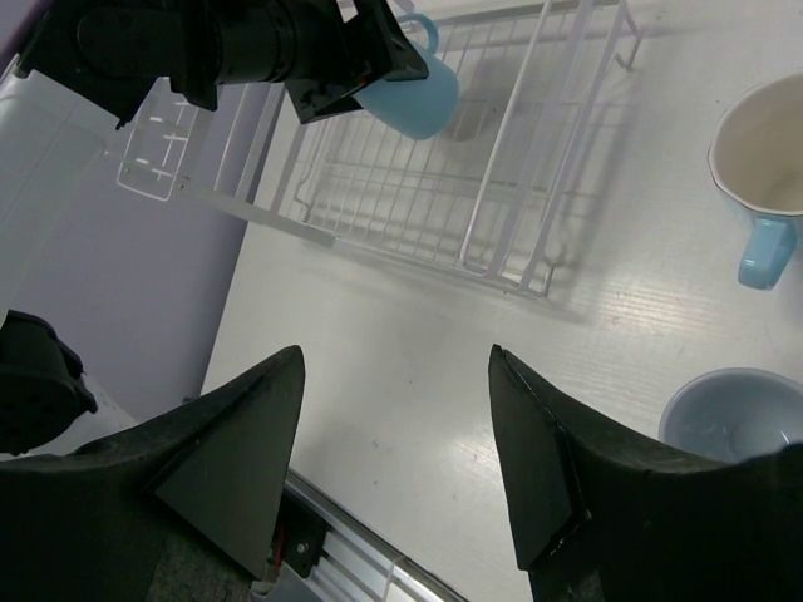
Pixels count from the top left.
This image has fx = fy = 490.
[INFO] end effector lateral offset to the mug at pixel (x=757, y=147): right by 211 millimeters
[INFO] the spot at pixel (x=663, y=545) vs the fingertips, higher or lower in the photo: lower
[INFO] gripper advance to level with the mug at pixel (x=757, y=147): 177 millimeters
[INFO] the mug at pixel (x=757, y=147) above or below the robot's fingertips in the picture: above
